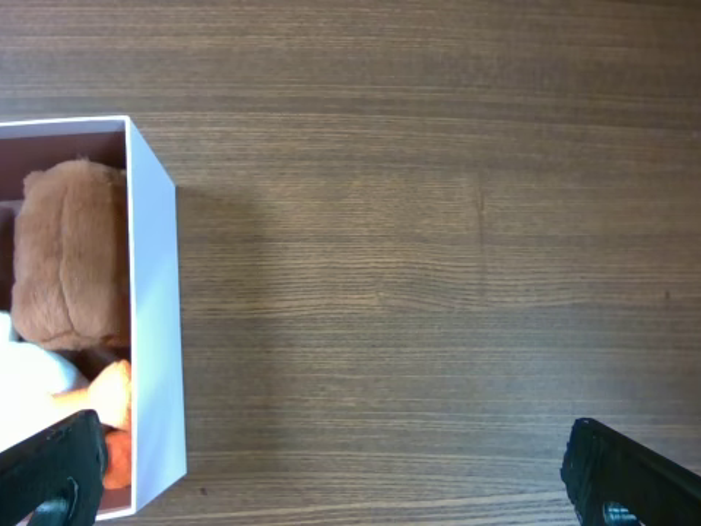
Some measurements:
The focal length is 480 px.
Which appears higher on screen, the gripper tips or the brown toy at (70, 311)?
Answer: The brown toy at (70, 311).
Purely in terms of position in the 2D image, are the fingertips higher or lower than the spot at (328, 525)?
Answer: Higher.
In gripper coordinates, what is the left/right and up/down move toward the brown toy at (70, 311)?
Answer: Left: 5.3 in, down: 1.9 in.
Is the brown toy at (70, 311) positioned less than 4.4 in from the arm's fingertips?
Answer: No.
